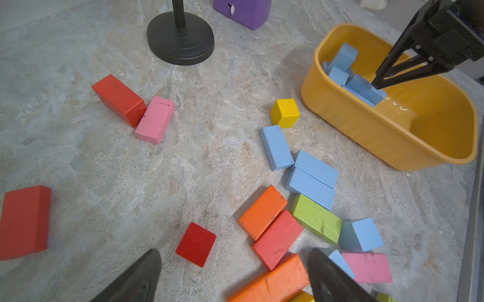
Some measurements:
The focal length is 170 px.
To reach the yellow tray near [366, 131], which way would the coloured block near [263, 211] need to slide across the image, right or left?
right
For moving the coloured block near [263, 211] to the yellow tray near [366, 131], state the direction in the image: up or down.
up
Does the coloured block near [263, 211] stay within the width that fits between gripper fingers opened to 10 mm?
no
